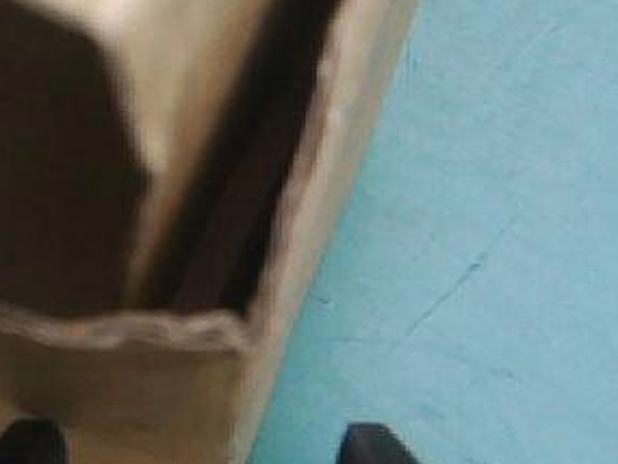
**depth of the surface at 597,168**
10in

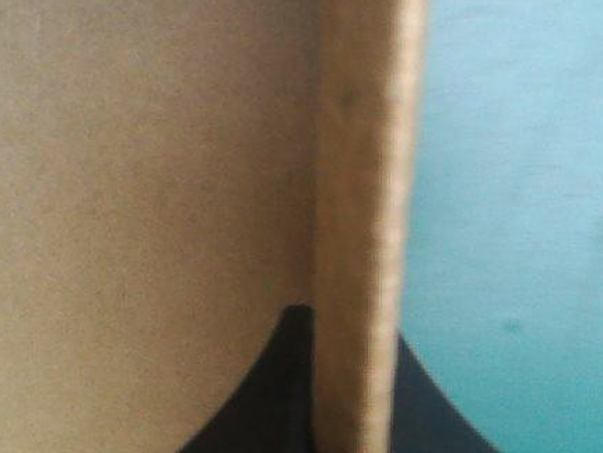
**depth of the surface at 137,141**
6in

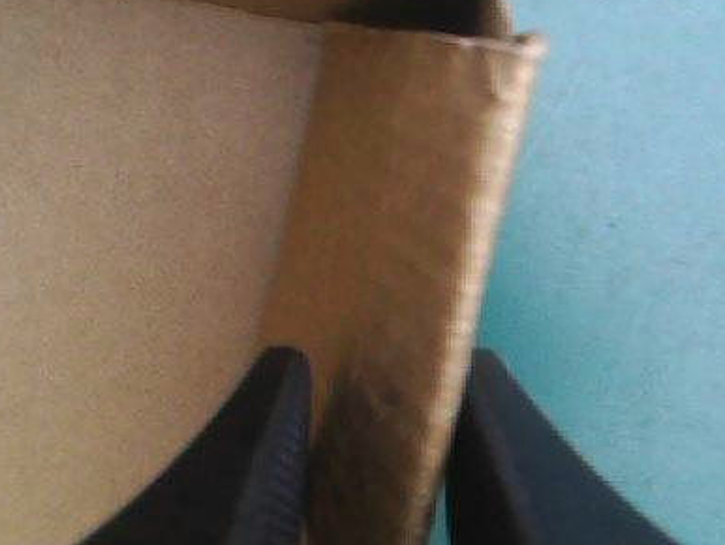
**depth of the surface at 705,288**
8in

